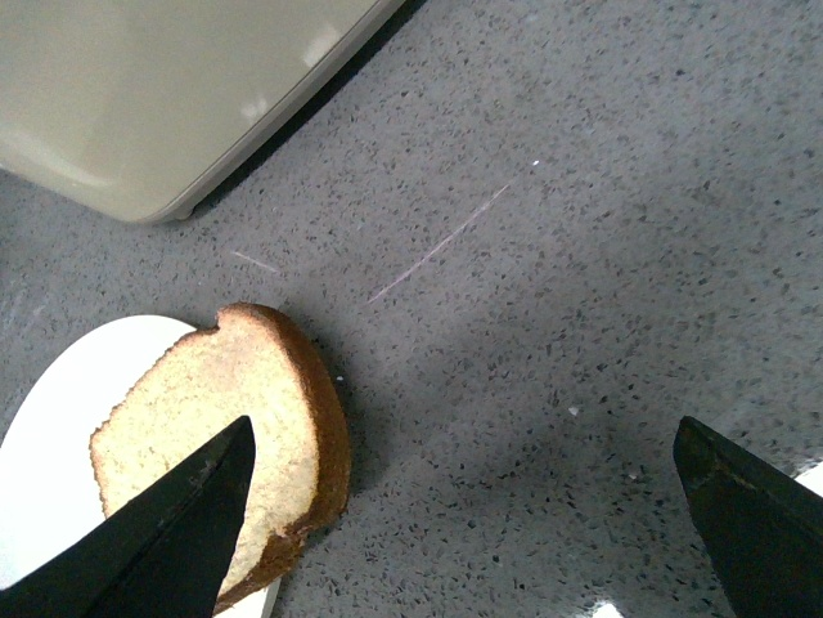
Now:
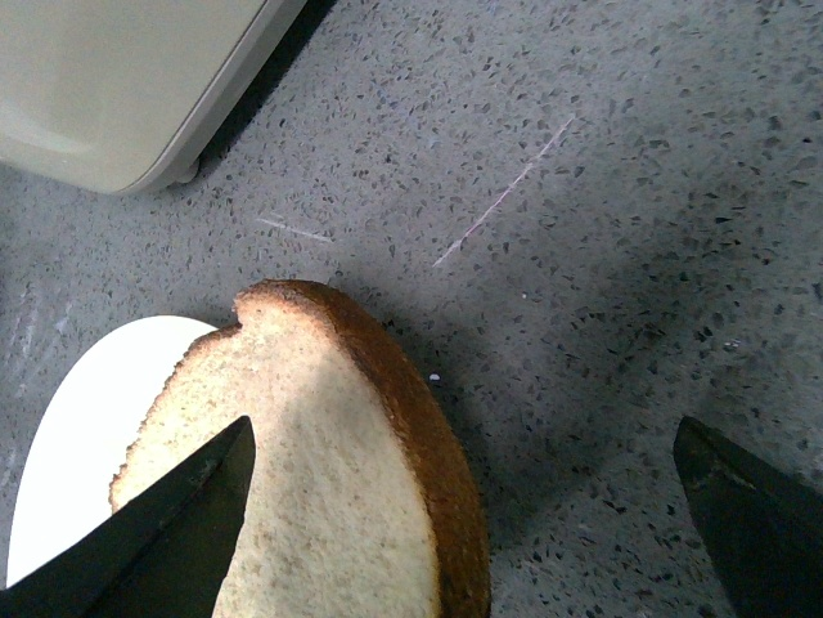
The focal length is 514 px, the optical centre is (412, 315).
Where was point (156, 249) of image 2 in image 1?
[148, 264]
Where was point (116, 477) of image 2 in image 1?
[98, 429]
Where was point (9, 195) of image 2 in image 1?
[16, 197]
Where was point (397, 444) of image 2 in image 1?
[306, 404]
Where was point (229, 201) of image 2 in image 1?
[213, 239]
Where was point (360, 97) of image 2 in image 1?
[318, 186]
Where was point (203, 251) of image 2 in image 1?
[188, 272]
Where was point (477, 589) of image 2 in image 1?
[339, 489]
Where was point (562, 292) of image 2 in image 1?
[422, 334]
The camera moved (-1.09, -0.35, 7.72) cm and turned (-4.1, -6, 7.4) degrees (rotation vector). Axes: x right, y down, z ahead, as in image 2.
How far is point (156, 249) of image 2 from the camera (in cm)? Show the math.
In image 1: (148, 264)
Lens distortion: small
With the camera's turn undone = (148, 264) rotated by (4.1, 6, -7.4) degrees = (205, 260)
Disparity in x = 205 - 156 = 49 px
Pixels from centre = 205 - 412 = -207 px
Depth = (focal length * move right - pixels from centre * move ahead) / disparity = (514 * (-1.09) - (-207) * 7.72) / 49 = (-560.26 - (-1598.04)) / 49 = 1037.78 / 49 = 21.2 cm
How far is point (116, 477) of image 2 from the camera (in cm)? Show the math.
In image 1: (98, 429)
Lens distortion: small
With the camera's turn undone = (98, 429) rotated by (4.1, 6, -7.4) degrees = (185, 419)
Disparity in x = 185 - 116 = 69 px
Pixels from centre = 185 - 412 = -227 px
Depth = (focal length * move right - pixels from centre * move ahead) / disparity = (514 * (-1.09) - (-227) * 7.72) / 69 = (-560.26 - (-1752.44)) / 69 = 1192.18 / 69 = 17.3 cm
